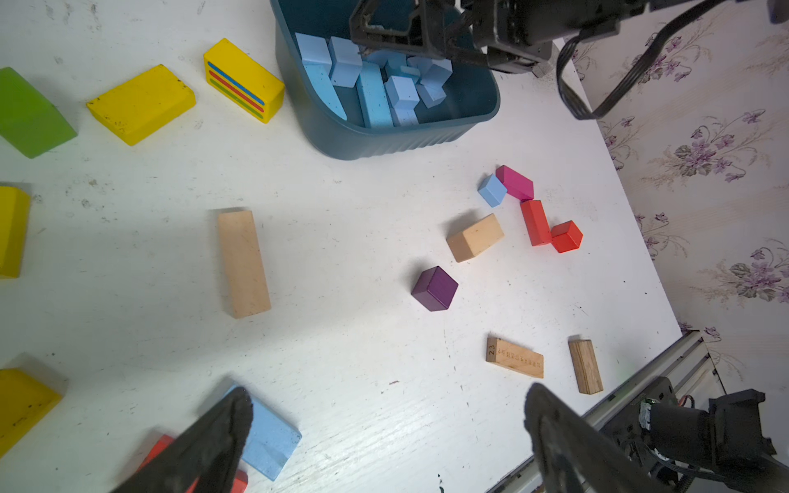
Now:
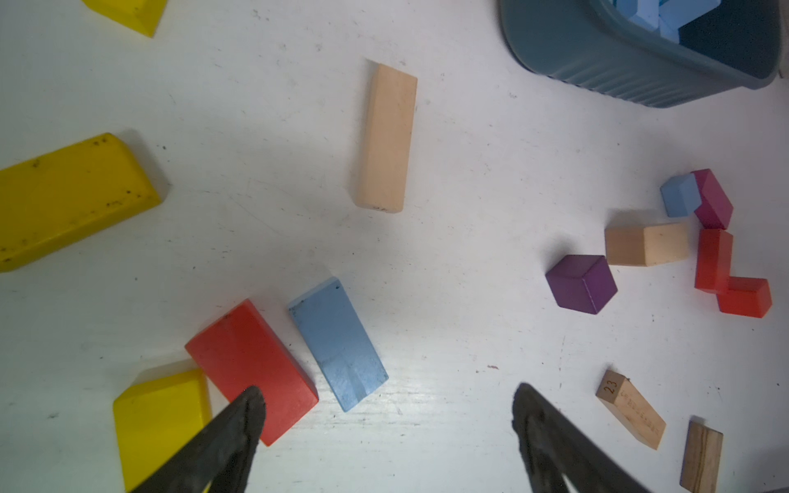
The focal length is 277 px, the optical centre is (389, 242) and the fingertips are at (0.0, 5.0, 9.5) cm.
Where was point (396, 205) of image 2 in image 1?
[264, 306]
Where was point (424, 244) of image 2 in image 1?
[303, 320]
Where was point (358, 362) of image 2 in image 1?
[271, 438]
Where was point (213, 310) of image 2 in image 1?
[135, 459]
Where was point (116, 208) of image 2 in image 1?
[22, 423]
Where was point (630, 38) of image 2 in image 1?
[383, 134]
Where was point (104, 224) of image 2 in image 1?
[15, 440]
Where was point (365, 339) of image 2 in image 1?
[272, 417]
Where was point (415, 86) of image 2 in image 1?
[251, 217]
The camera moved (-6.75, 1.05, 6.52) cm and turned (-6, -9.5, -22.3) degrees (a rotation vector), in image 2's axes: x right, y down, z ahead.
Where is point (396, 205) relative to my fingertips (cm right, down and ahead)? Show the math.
In image 1: (264, 306)
Lens distortion: small
Corrected for the turn = (264, 306) rotated by (6, 9.5, 22.3) degrees = (308, 234)
Parallax in x = 308 - 396 = -88 px
Pixels from centre = 308 - 389 = -81 px
Depth = (focal length × move right - pixels from centre × move ahead) / parallax = (277 × (-6.75) - (-81) × 6.52) / (-88) = (-1869.75 - (-528.12)) / (-88) = -1341.63 / (-88) = 15.2 cm
Right of the camera = (x - centre x) × depth / focal length = (396 - 389) × 15.2 / 277 = 0.4 cm
Down from the camera = (y - centre y) × depth / focal length = (205 - 242) × 15.2 / 277 = -2.0 cm
From the fingertips = (right, down, depth) - fingertips = (0.4, -2.0, 15.2) - (0.0, 5.0, 9.5) = (0.4, -7.0, 5.7) cm
Would the fingertips close on that exact spot? no
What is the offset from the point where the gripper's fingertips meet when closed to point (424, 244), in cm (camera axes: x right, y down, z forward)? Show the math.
In image 1: (303, 320)
Lens distortion: small
Corrected for the turn = (303, 320) rotated by (6, 9.5, 22.3) degrees = (335, 260)
Parallax in x = 335 - 424 = -89 px
Pixels from centre = 335 - 389 = -54 px
Depth = (focal length × move right - pixels from centre × move ahead) / parallax = (277 × (-6.75) - (-54) × 6.52) / (-89) = (-1869.75 - (-352.08)) / (-89) = -1517.67 / (-89) = 17.1 cm
Right of the camera = (x - centre x) × depth / focal length = (424 - 389) × 17.1 / 277 = 2.2 cm
Down from the camera = (y - centre y) × depth / focal length = (244 - 242) × 17.1 / 277 = 0.1 cm
From the fingertips = (right, down, depth) - fingertips = (2.2, 0.1, 17.1) - (0.0, 5.0, 9.5) = (2.2, -4.9, 7.6) cm
Would the fingertips close on that exact spot? no
